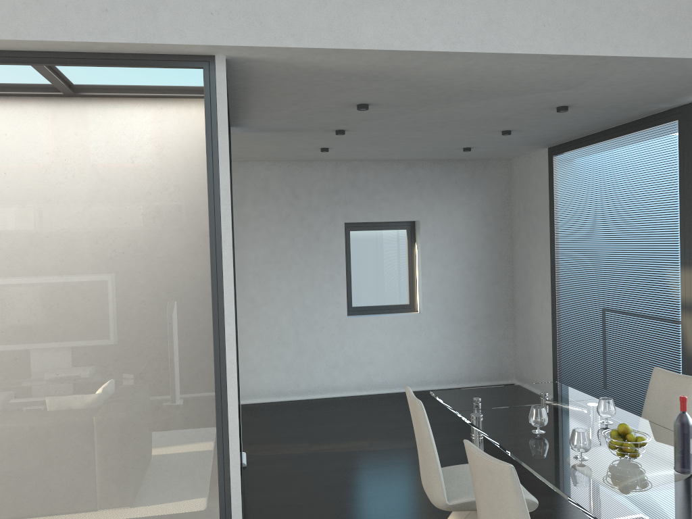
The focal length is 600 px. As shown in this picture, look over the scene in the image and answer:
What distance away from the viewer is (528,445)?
2.95 metres

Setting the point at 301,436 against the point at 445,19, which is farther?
the point at 301,436

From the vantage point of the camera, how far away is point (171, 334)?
2.93 m

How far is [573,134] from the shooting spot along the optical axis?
5.52m

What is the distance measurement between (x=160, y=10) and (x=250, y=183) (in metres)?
3.95

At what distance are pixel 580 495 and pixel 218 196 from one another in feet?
6.80

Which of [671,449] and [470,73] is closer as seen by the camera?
[671,449]

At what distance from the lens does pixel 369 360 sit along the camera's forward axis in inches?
274

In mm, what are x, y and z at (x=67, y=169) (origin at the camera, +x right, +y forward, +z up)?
(-1317, 2832, 423)

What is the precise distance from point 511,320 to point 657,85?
392cm

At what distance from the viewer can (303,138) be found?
5337 millimetres

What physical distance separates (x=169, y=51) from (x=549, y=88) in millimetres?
2318

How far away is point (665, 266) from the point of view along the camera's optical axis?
15.3 feet

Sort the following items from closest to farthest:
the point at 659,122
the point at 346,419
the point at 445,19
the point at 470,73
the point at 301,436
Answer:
the point at 445,19, the point at 470,73, the point at 659,122, the point at 301,436, the point at 346,419

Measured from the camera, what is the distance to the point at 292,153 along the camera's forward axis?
6.19 metres

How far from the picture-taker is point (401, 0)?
9.65 feet

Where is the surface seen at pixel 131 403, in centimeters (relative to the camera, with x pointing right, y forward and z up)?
(-104, 291, -70)

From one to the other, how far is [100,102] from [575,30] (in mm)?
2412

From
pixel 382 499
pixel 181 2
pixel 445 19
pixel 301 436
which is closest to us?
pixel 181 2

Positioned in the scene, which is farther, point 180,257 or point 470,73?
point 470,73

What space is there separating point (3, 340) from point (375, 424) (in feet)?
12.2

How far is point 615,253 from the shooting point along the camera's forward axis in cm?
528

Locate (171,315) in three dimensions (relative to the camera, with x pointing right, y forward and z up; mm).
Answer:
(-854, 2930, -273)
